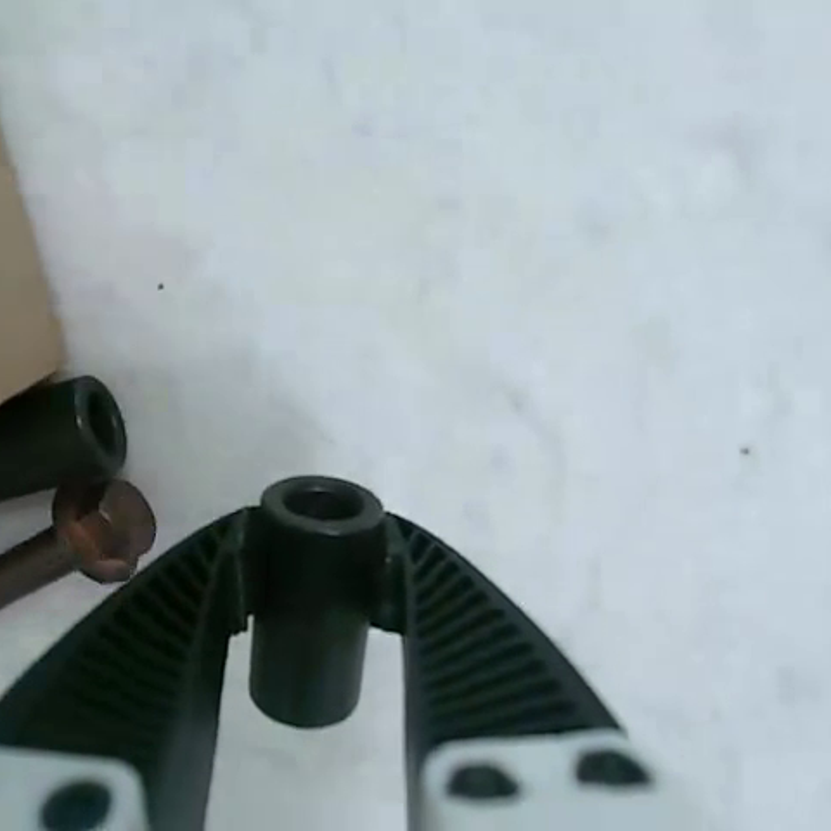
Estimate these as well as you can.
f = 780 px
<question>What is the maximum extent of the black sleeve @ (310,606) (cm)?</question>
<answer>4.0 cm</answer>
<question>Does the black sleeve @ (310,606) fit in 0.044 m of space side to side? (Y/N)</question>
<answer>Y</answer>
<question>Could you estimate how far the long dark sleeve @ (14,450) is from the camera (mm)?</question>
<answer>130 mm</answer>
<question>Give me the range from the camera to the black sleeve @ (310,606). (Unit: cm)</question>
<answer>11.7 cm</answer>
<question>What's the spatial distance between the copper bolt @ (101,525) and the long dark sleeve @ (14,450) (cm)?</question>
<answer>1.9 cm</answer>
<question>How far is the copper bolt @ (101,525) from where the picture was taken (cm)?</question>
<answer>13.6 cm</answer>
